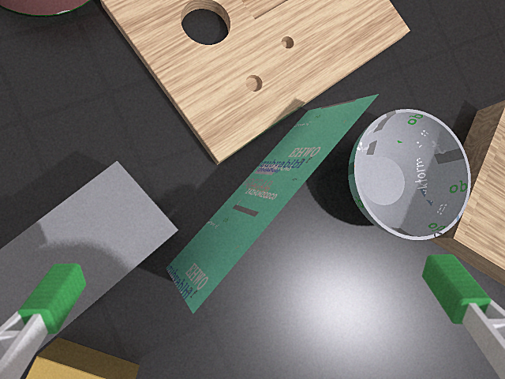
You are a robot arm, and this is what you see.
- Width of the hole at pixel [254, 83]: 1.2 centimeters
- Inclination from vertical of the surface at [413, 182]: 51°
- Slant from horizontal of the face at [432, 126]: 79°
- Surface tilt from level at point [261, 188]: 73°
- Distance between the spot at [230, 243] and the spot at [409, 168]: 15.4 centimeters
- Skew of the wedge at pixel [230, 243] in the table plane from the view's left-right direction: 49°
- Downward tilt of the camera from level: 76°
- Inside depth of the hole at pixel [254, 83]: 0.5 centimeters
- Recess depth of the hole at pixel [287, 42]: 0.7 centimeters
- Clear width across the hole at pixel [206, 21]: 3.3 centimeters
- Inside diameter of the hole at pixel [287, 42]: 0.9 centimeters
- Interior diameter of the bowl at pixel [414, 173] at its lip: 8.0 centimeters
